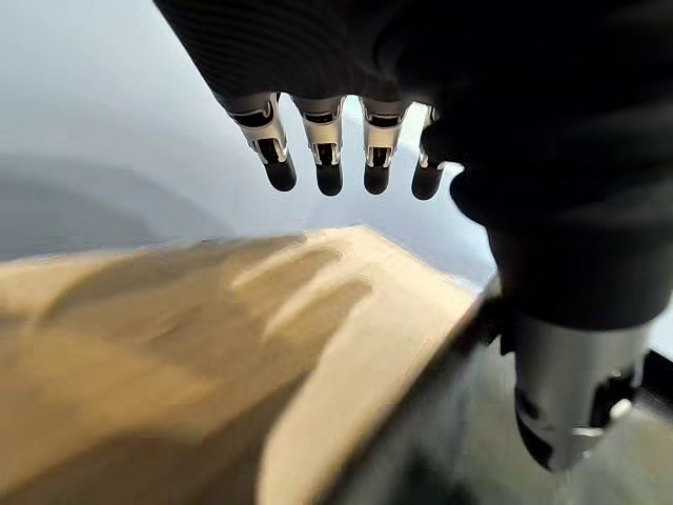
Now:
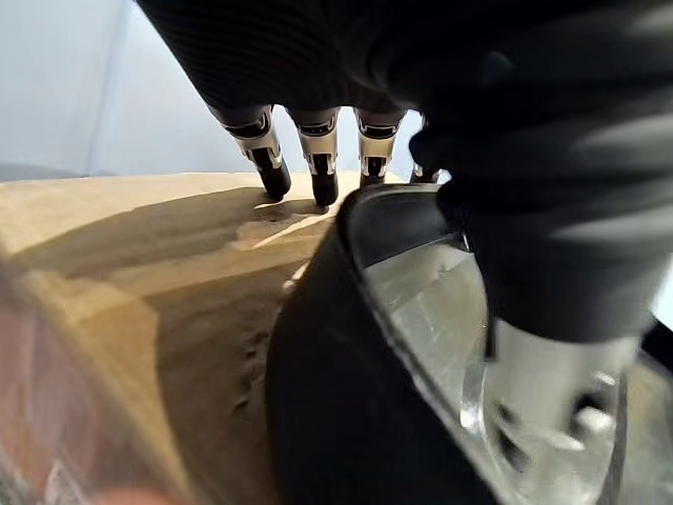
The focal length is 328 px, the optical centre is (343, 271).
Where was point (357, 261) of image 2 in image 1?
moved
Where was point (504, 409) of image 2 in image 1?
on the gripper
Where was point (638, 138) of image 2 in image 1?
moved
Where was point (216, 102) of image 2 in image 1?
on the gripper
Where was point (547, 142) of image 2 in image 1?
on the gripper
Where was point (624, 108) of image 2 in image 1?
on the gripper
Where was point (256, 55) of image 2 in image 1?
on the gripper
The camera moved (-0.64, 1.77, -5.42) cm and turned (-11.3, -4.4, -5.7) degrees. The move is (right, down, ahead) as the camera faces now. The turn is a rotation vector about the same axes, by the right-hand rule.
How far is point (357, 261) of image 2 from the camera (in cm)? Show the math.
Match in image 1: it moved, so can't triangulate
Estimated depth ≈ 7.4 cm
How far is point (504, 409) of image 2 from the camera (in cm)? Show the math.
Match in image 1: it moves with the camera, so can't triangulate
Estimated depth ≈ 7.8 cm
